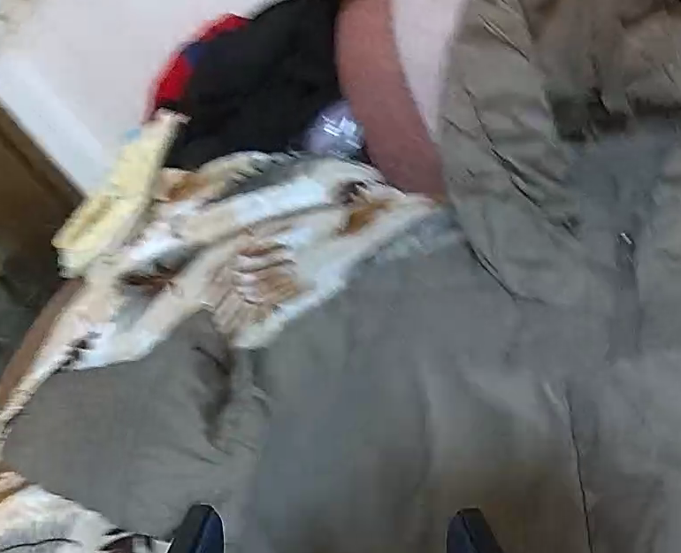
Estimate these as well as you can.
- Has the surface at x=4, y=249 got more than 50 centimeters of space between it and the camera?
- yes
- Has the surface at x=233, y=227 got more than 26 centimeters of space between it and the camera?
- yes
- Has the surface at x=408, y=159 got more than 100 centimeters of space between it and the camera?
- no
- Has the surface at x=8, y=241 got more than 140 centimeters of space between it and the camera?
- no
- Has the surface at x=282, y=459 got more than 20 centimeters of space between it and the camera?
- yes
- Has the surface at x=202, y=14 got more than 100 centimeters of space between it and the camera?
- no
